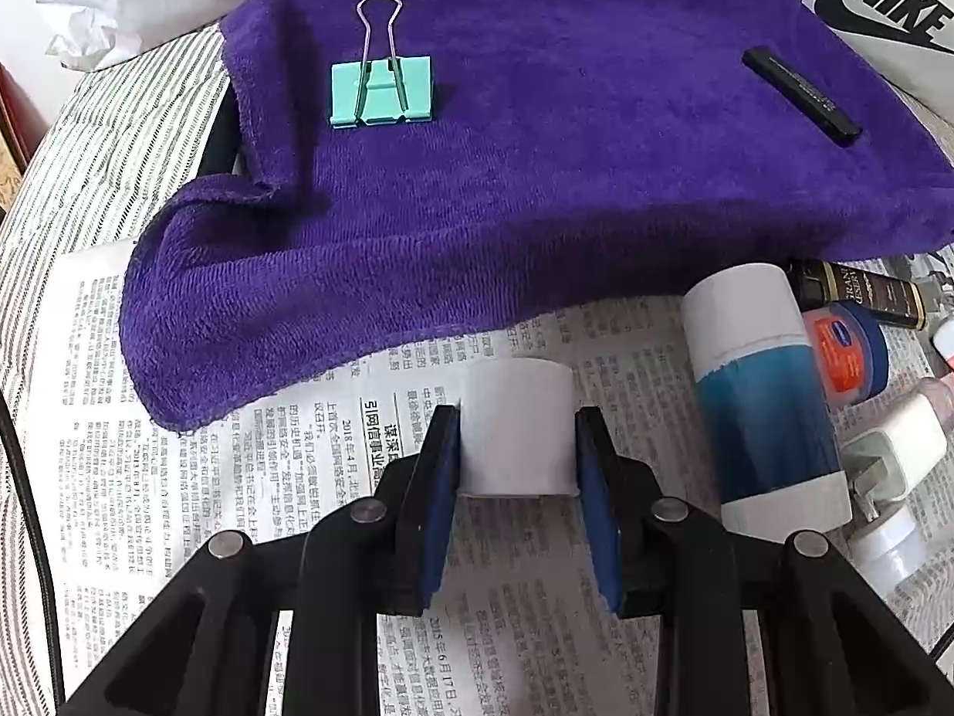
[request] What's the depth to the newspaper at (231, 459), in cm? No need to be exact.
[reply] Approximately 12 centimeters.
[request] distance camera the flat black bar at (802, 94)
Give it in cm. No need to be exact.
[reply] Approximately 21 centimeters.
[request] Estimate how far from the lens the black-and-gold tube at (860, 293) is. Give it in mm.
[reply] Approximately 148 millimeters.
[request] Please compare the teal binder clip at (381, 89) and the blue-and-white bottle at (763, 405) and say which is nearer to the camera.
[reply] The blue-and-white bottle.
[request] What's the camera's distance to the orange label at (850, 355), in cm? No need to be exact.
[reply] Approximately 12 centimeters.
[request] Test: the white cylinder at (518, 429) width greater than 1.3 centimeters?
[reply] Yes.
